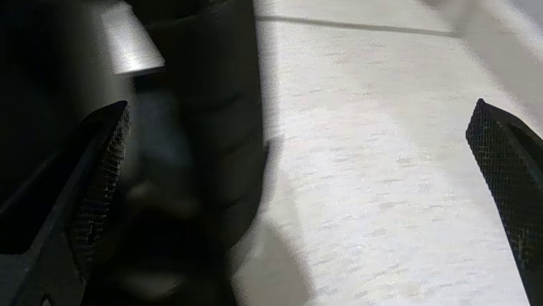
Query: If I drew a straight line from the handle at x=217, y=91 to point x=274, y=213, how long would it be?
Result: 15.6 centimetres.
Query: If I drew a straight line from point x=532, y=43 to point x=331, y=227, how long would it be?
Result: 22.9 centimetres.
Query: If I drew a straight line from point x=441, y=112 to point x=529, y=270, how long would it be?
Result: 26.4 centimetres.
